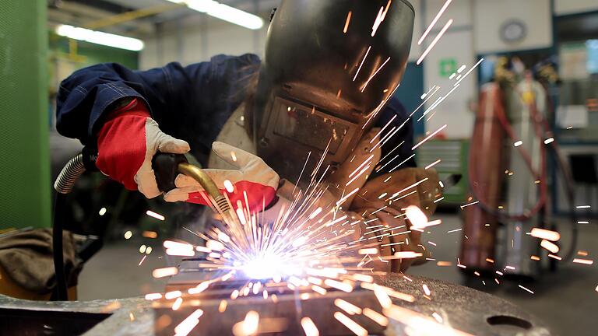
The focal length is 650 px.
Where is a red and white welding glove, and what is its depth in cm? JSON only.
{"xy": [232, 181], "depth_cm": 101.0}
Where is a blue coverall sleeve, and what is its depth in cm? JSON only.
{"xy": [160, 92], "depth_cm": 129.6}
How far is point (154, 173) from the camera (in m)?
0.984
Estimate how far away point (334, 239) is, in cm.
112.3
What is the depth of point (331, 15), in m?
1.050
